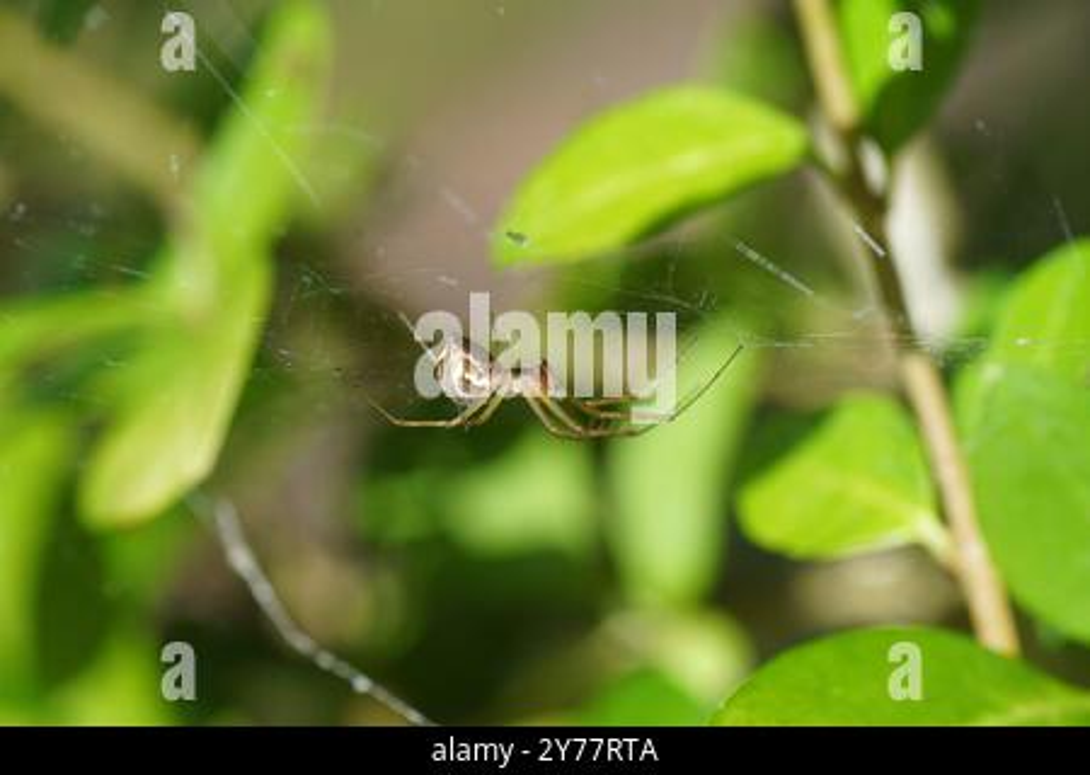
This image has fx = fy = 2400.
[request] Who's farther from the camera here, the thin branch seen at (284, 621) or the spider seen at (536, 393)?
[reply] The thin branch.
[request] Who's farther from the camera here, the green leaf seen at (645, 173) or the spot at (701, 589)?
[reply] The spot at (701, 589).
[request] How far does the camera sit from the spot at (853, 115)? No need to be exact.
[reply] About 11 centimetres.
